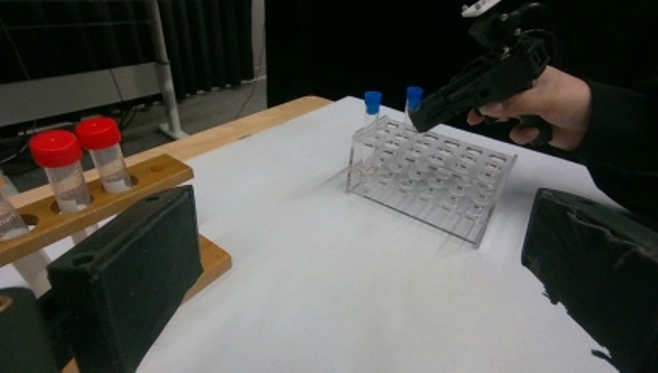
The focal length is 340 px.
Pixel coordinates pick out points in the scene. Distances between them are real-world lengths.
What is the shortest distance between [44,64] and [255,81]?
1.361 metres

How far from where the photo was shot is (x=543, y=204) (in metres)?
0.079

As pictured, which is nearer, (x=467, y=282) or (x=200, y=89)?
(x=467, y=282)

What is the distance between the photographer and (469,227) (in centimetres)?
34.9

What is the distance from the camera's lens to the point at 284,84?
5.115ft

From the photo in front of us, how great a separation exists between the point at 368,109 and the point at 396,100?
913 mm

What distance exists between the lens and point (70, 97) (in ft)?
4.543

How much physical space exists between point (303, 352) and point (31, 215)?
0.185 meters

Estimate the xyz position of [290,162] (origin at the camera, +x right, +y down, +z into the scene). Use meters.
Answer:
(-0.048, -0.031, 0.445)

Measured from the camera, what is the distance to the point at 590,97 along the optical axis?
1.030 feet

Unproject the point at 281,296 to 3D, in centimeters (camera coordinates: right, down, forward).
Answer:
(-3.6, 8.6, 26.4)

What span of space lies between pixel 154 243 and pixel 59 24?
2.040 m

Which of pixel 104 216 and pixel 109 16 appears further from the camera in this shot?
pixel 109 16

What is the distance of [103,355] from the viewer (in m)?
0.058

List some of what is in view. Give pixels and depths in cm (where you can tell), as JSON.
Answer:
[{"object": "red-capped tubes", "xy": [53, 146], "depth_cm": 17.4}, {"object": "clear rack", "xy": [433, 179]}]

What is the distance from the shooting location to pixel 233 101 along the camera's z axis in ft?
7.476

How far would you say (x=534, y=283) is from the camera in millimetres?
295

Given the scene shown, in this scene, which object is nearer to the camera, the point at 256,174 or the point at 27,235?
the point at 27,235
